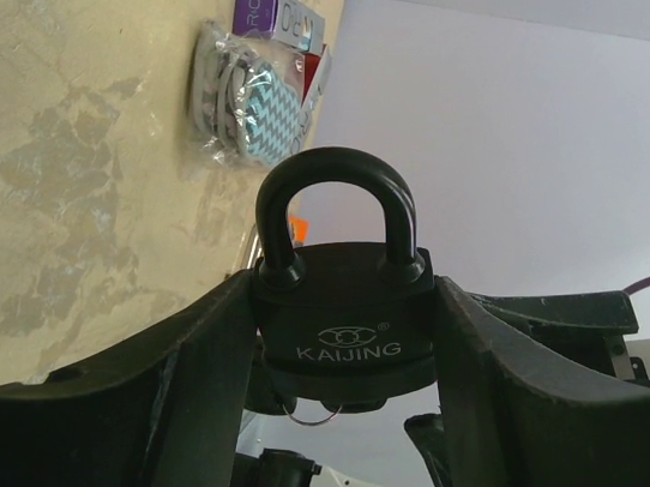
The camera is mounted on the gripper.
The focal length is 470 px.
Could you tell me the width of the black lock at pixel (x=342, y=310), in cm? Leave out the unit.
5.1

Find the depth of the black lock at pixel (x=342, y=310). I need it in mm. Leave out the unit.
124

